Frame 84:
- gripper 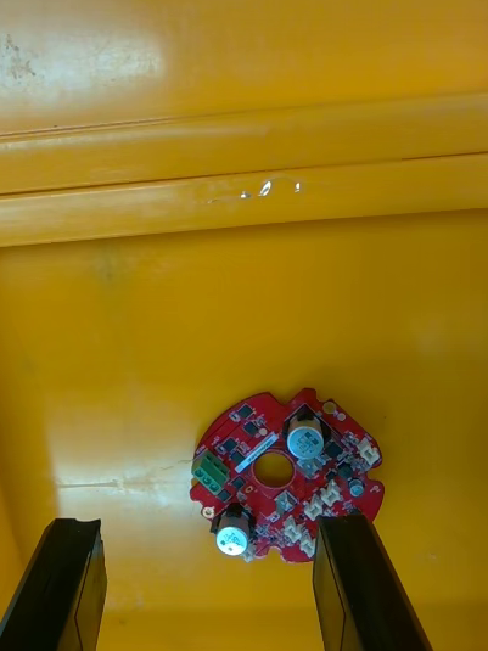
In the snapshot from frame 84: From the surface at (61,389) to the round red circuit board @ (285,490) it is 12.1 cm.
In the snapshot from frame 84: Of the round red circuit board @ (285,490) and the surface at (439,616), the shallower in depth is the round red circuit board @ (285,490).
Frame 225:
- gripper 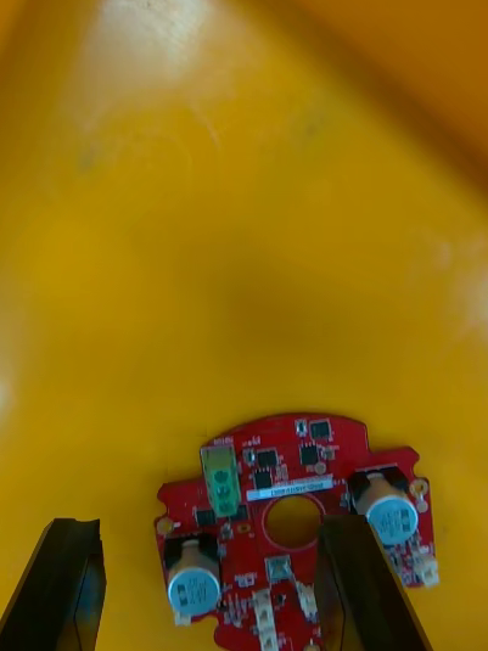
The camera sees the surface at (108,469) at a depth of 15.5 cm.
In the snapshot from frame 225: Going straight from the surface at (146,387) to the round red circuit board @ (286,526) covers 6.7 cm.
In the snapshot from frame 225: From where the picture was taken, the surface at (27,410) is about 14.5 cm away.
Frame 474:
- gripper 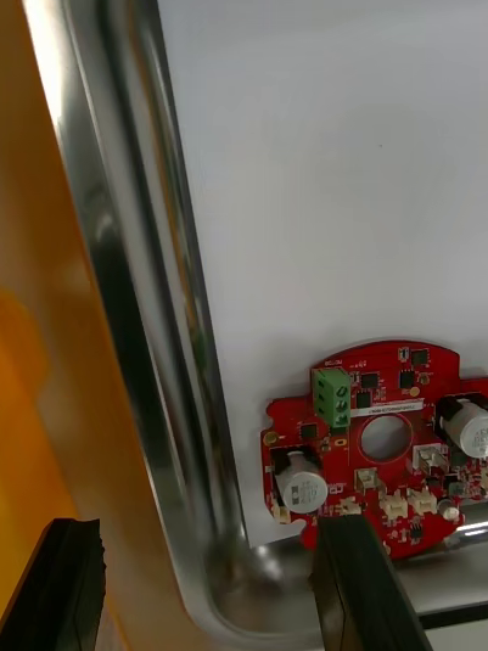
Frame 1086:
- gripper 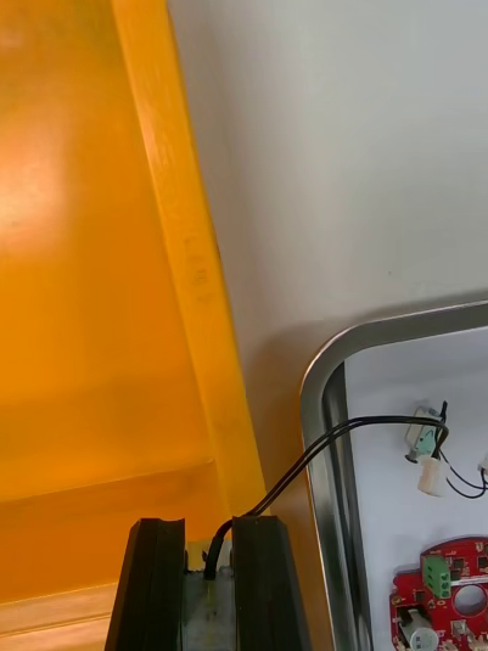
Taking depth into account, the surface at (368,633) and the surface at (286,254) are 22.9 cm apart.
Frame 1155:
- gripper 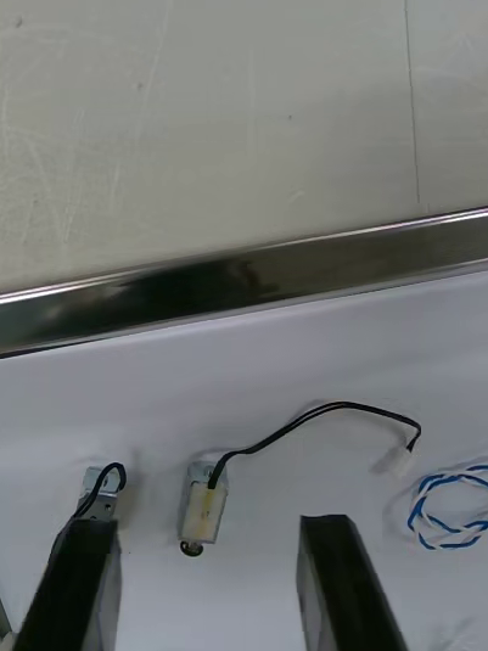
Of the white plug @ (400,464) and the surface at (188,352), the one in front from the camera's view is the surface at (188,352).
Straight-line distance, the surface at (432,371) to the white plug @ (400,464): 3.1 cm.
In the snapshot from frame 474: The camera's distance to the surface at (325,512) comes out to 18.4 cm.
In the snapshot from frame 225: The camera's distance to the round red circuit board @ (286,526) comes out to 16.2 cm.
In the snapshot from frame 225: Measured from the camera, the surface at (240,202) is 13.1 cm away.
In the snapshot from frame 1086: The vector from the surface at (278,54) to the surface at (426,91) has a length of 6.9 cm.
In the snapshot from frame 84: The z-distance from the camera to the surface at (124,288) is 21.2 cm.
